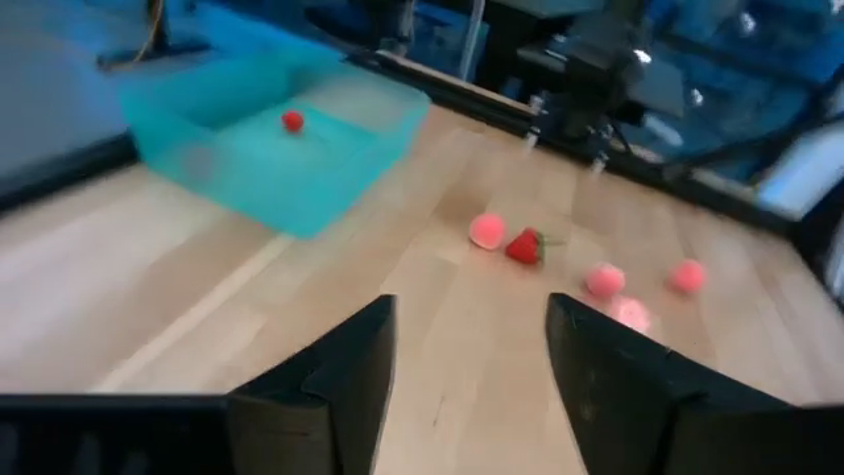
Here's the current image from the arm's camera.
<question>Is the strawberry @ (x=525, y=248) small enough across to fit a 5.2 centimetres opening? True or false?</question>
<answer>True</answer>
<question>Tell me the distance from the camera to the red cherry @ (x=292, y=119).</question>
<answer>46.3 centimetres</answer>
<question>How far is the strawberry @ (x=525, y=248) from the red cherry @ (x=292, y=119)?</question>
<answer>28.4 centimetres</answer>
